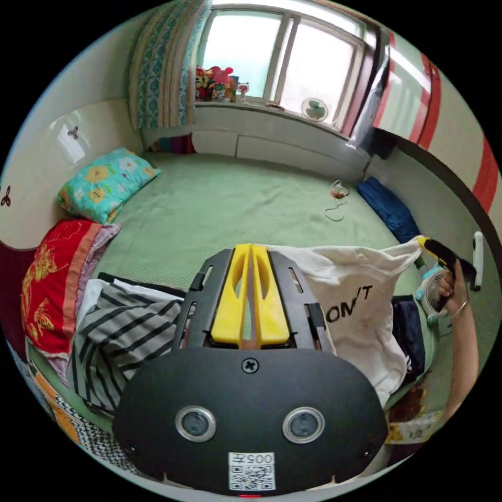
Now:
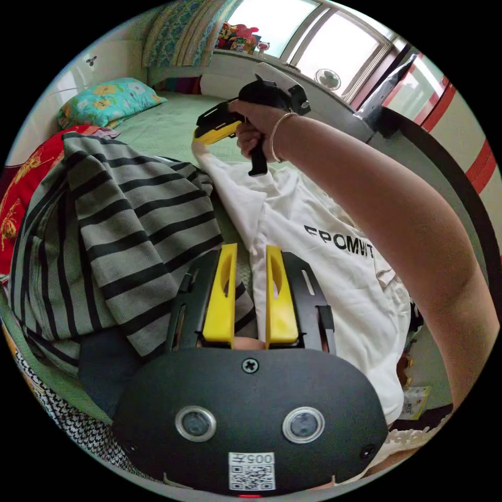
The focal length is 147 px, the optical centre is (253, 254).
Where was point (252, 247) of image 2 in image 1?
hidden
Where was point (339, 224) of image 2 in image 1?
hidden
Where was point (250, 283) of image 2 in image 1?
hidden
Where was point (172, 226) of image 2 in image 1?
hidden
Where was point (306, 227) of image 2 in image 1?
hidden
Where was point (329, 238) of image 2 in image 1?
hidden
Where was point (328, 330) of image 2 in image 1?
on the gripper
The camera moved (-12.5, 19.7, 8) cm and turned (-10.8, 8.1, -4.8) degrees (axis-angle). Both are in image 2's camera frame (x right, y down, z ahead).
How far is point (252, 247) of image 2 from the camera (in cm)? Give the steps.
In image 1: hidden, so can't triangulate
Estimated depth: about 25.7 cm
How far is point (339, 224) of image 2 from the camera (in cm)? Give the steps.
In image 1: hidden, so can't triangulate
Estimated depth: about 39.0 cm
